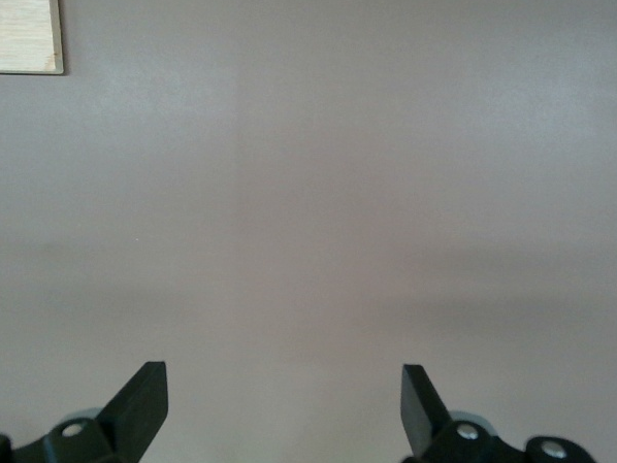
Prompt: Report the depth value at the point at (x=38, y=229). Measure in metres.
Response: 0.574 metres.

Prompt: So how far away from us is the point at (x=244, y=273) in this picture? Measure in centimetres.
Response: 57.5 centimetres.

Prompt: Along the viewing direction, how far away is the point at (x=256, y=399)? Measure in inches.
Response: 24.2 inches.

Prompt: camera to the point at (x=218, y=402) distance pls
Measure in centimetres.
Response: 61.7 centimetres.

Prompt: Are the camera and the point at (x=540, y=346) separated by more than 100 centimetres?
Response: No.

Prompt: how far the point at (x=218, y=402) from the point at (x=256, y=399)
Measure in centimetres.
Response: 6.0 centimetres.

